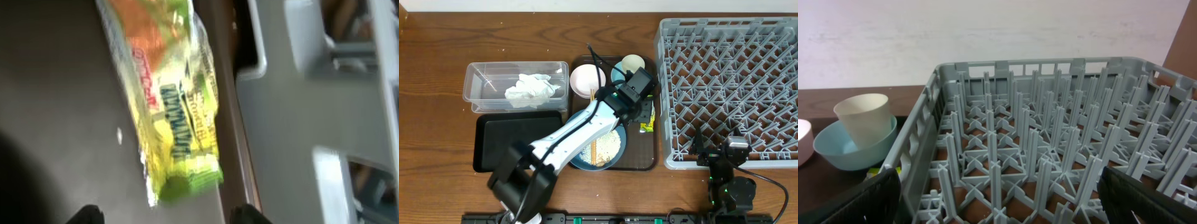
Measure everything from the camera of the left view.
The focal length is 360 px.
the sachet wrapper at pixel x=156, y=72 lateral position vs fingertips ... left 0.3 centimeters
the sachet wrapper at pixel x=156, y=72 z-depth ... 18.6 centimeters
